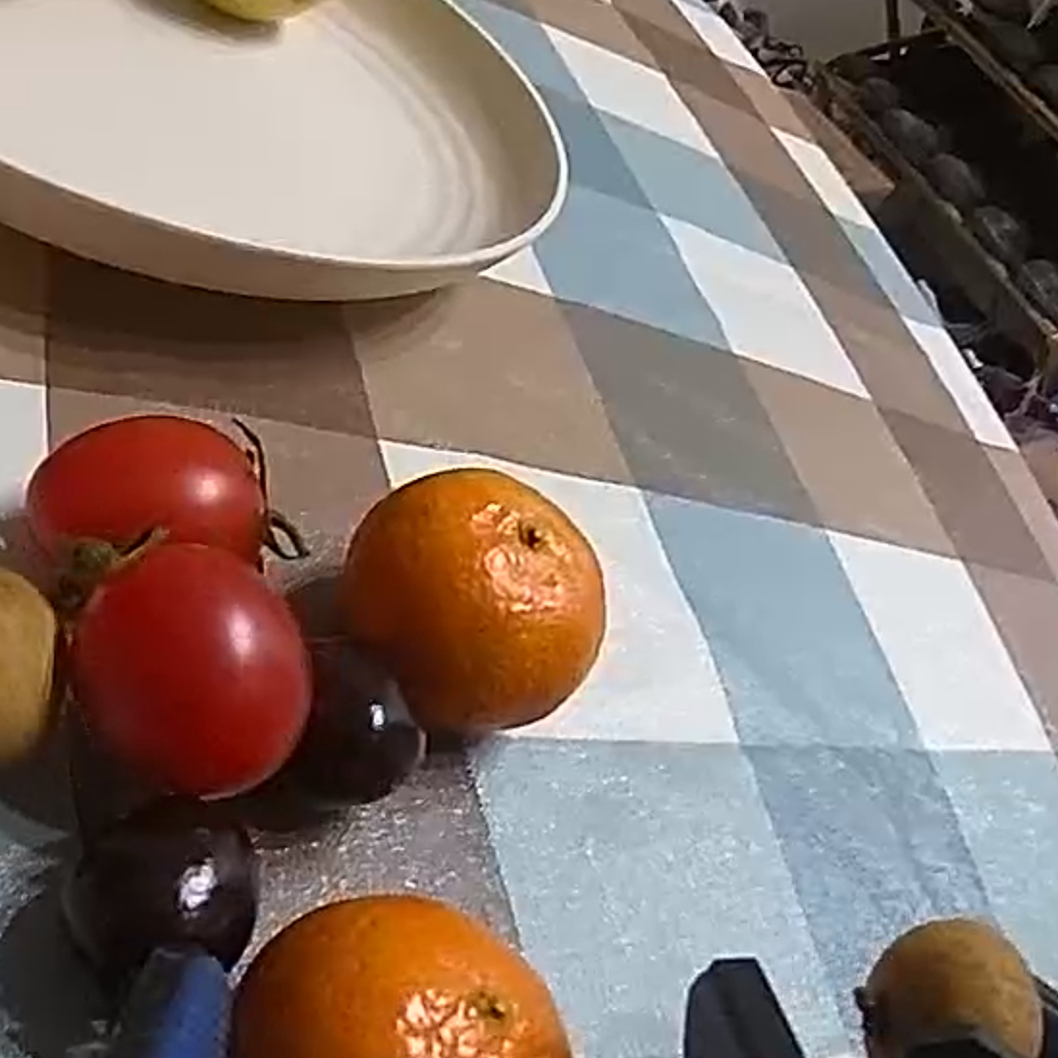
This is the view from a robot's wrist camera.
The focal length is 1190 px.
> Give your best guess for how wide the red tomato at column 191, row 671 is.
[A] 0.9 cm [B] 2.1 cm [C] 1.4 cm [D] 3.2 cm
[D]
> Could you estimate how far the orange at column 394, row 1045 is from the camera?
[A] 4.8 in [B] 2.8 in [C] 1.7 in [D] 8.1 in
[A]
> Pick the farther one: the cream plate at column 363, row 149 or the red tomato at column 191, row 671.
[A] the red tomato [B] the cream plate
[B]
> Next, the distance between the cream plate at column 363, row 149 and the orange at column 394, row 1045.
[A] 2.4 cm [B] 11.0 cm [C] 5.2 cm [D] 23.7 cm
[D]
